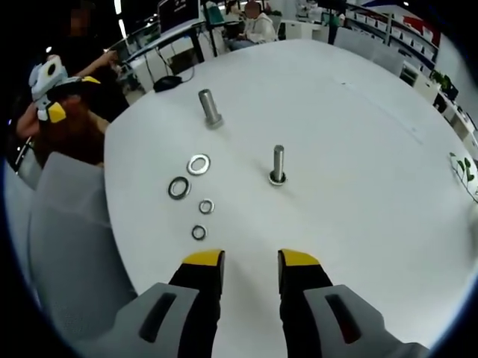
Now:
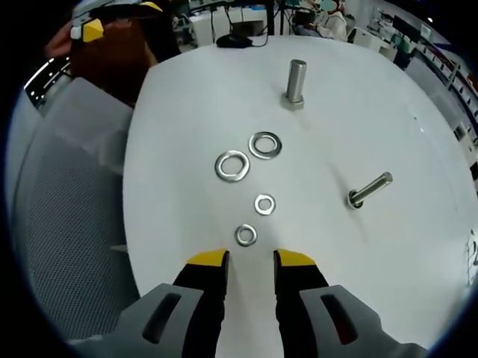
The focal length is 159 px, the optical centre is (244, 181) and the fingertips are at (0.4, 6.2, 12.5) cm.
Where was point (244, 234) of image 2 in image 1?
[198, 232]
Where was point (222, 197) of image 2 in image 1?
[177, 211]
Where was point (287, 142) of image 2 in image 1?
[214, 156]
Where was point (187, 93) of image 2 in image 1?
[139, 143]
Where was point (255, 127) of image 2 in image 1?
[189, 153]
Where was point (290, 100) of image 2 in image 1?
[212, 122]
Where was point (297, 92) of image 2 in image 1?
[214, 114]
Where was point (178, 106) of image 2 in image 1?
[134, 156]
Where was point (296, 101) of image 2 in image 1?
[216, 120]
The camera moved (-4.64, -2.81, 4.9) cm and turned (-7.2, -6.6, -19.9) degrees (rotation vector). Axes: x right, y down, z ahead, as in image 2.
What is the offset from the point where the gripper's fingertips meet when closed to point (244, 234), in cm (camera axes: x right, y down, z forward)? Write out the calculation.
Same point in image 1: (198, 232)
Lens distortion: small
With the camera's turn undone = (198, 232) rotated by (7.2, 6.6, 19.9) degrees = (208, 195)
Shift in y = 195 - 234 = -39 px
Pixels from centre = 195 - 181 = 14 px
Depth = (focal length · move down - pixels from centre · move ahead) / shift = (159 · (-2.81) - 14 · 4.9) / (-39) = (-446.79 - 68.6) / (-39) = -515.39 / (-39) = 13.2 cm
Right of the camera ≈ 0.0 cm
Down from the camera ≈ 4.6 cm
Offset = (right, down, depth) - fingertips = (0.0, 4.6, 13.2) - (0.4, 6.2, 12.5) = (-0.4, -1.6, 0.7) cm
If I closed now, would that point be between the fingertips? maybe
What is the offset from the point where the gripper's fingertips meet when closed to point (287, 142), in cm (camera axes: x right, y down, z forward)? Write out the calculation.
Same point in image 1: (214, 156)
Lens distortion: too large to triangulate
Depth by eye ≈ 16.8 cm
Right of the camera ≈ 4.8 cm
Down from the camera ≈ -4.3 cm
Offset = (right, down, depth) - fingertips = (4.8, -4.3, 16.8) - (0.4, 6.2, 12.5) = (4.4, -10.5, 4.3) cm
If I closed now, would that point be between the fingertips? no
